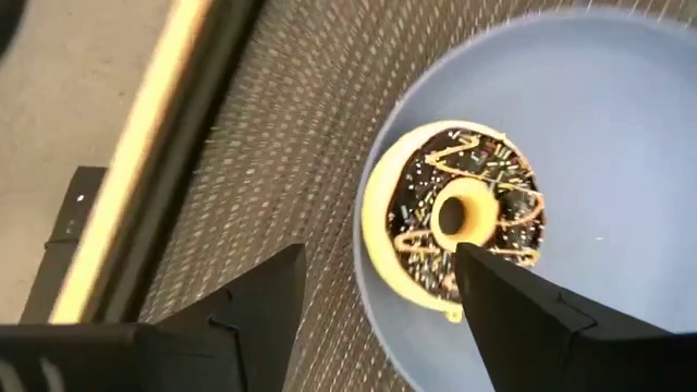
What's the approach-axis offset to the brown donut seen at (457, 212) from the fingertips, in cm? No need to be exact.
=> 4 cm
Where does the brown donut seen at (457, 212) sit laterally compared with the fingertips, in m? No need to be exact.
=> right 0.04 m
